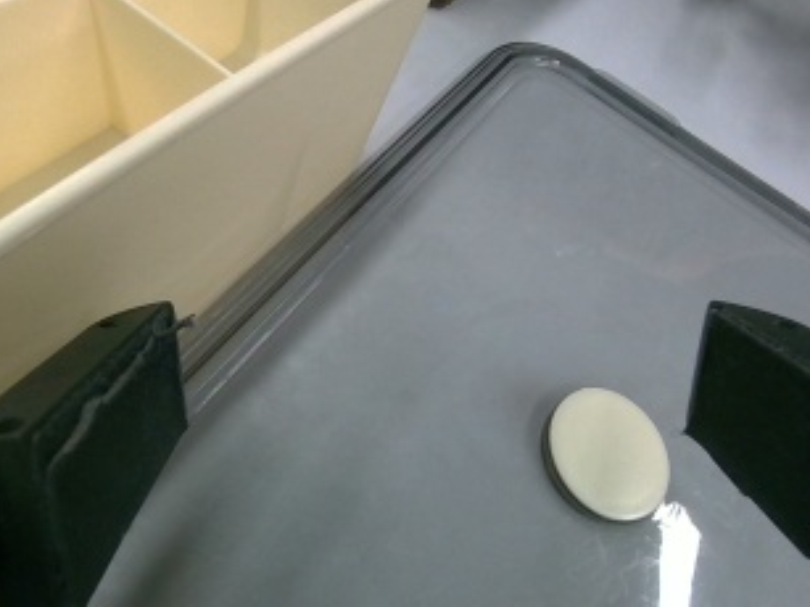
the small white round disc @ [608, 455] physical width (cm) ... 3.4
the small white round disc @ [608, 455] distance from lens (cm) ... 15.2
